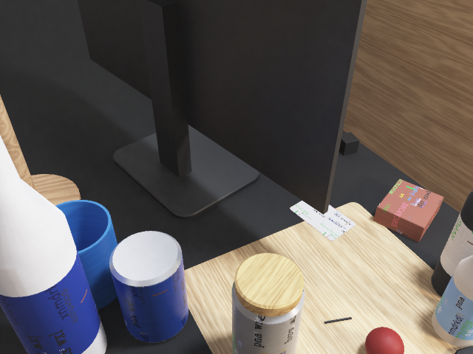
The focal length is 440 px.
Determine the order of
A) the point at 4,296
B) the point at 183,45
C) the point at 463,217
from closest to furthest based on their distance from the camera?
the point at 4,296
the point at 463,217
the point at 183,45

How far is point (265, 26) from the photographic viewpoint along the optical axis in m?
0.451

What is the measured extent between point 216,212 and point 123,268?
239mm

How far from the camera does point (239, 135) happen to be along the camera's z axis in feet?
1.869

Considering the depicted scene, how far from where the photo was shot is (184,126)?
0.654 metres

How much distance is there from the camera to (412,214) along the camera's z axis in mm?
608

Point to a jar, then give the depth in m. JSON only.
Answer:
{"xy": [267, 305], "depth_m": 0.367}

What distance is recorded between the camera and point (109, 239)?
1.605 feet

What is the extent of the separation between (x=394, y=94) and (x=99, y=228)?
628 millimetres

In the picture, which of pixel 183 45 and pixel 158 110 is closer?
pixel 183 45

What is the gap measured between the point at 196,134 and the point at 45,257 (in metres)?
0.479

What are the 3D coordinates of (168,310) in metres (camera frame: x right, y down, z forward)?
(-0.072, 0.141, 0.458)

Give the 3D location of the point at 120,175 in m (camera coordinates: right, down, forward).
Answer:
(-0.192, -0.002, 0.721)

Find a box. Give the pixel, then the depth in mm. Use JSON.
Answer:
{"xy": [408, 209], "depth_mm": 617}

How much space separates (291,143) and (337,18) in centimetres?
15.6

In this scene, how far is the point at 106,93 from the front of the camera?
3.086ft

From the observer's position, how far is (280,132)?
505mm

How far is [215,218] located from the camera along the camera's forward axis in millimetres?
644

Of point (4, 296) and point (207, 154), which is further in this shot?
point (207, 154)
